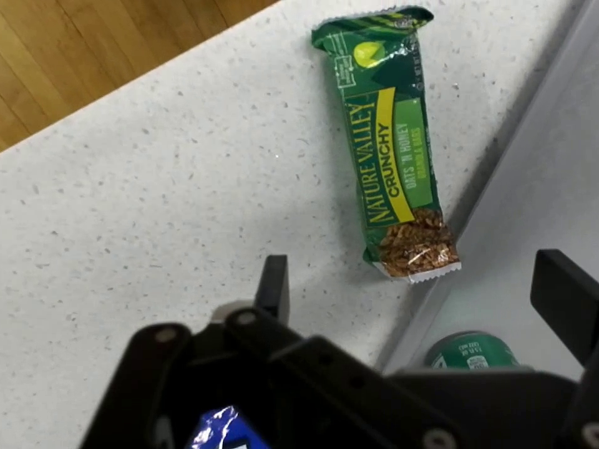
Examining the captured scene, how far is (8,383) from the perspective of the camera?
0.298m

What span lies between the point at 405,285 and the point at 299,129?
0.382 feet

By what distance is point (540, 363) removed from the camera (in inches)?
11.89

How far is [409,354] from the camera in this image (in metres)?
0.277

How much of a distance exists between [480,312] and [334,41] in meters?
0.188

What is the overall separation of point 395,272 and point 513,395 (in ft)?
0.515

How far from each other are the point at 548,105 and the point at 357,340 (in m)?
0.175

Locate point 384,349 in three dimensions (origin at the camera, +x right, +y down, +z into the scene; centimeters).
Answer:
(5.5, 8.2, 29.6)

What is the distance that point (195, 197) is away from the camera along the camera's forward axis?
0.250 metres

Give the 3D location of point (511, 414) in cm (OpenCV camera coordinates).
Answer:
(3.9, 3.5, 8.1)

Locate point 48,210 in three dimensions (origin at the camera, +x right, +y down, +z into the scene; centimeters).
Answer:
(-13.3, -0.8, 25.0)

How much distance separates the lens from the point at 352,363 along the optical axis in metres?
0.089

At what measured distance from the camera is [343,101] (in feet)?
0.684

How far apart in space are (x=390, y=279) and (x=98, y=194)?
171 mm

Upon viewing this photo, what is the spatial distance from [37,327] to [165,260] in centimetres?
9.0

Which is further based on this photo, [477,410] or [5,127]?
[5,127]

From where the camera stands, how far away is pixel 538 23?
0.216 m

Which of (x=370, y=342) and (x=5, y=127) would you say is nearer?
(x=370, y=342)

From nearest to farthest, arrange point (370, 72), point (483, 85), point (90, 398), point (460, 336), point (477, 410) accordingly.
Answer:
point (477, 410), point (370, 72), point (483, 85), point (460, 336), point (90, 398)

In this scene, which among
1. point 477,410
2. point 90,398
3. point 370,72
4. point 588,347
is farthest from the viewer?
point 90,398

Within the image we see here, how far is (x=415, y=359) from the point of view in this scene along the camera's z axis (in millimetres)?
296

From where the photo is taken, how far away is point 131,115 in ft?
0.758

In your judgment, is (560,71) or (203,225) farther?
(203,225)
